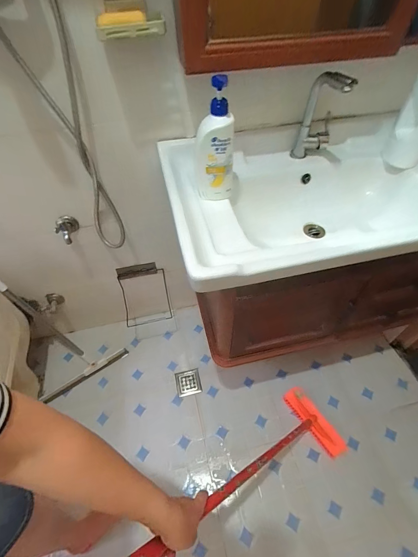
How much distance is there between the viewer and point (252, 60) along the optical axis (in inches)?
23.01

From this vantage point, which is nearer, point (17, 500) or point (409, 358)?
point (17, 500)

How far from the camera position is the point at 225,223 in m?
0.724

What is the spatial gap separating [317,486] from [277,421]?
22.2 centimetres

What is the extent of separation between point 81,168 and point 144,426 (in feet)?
3.036

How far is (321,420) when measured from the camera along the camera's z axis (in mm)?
1004

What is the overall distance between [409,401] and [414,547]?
0.443 meters

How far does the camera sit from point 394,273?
676 mm

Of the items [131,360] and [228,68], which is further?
[131,360]

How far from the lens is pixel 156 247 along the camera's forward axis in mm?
1054

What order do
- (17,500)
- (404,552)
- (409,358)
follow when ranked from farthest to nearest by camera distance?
(409,358) → (404,552) → (17,500)

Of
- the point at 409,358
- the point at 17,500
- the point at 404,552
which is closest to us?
the point at 17,500

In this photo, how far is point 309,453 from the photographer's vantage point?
0.979 meters

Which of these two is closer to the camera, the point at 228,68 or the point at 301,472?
the point at 228,68

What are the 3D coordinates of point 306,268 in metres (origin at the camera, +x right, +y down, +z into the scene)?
(0.188, -0.020, 0.537)

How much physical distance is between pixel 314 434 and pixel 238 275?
0.814 metres

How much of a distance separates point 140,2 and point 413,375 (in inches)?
57.50

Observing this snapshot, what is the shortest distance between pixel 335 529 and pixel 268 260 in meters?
0.924

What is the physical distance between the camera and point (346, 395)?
44.22 inches

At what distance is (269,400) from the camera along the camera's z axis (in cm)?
109.4

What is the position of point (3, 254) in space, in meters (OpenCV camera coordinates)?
(-0.685, -0.081, 0.929)

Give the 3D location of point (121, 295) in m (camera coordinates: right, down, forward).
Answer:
(-0.375, 0.074, 1.186)

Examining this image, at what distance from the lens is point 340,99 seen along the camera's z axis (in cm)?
76.5
